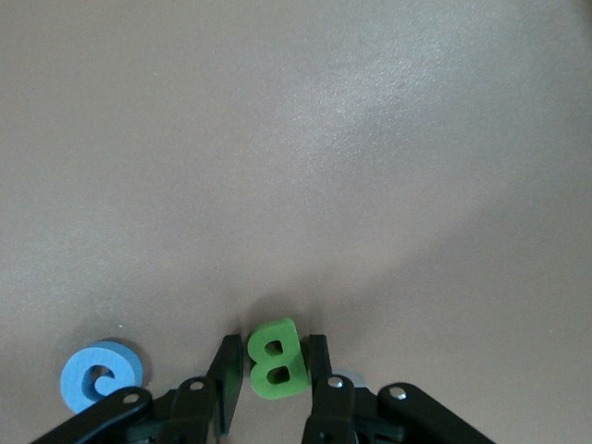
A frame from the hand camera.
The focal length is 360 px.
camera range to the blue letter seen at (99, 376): 0.158 m
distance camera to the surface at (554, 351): 0.162 m
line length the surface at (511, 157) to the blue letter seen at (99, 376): 0.209 m
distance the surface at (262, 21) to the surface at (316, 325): 0.137 m
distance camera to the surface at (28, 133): 0.157 m
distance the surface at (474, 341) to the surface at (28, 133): 0.220 m
